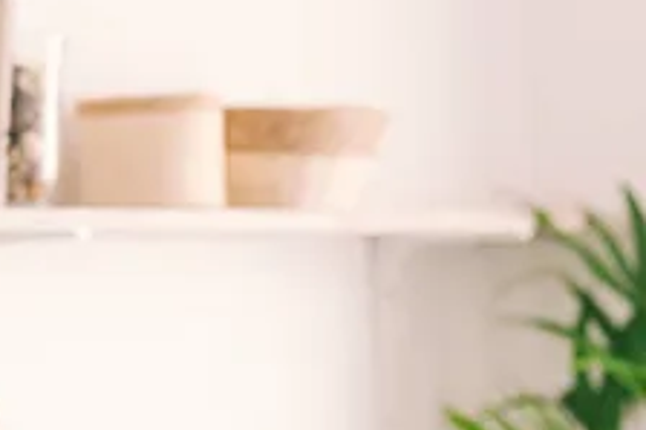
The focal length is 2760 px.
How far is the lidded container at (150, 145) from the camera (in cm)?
296.5
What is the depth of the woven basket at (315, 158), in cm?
309.2
